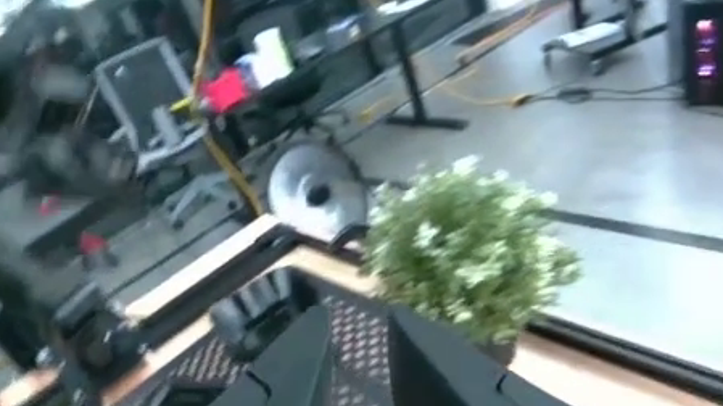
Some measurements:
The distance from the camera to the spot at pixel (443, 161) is 2.97 m.
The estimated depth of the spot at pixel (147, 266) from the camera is 3.03 m.
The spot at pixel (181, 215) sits 3.52 m from the camera.
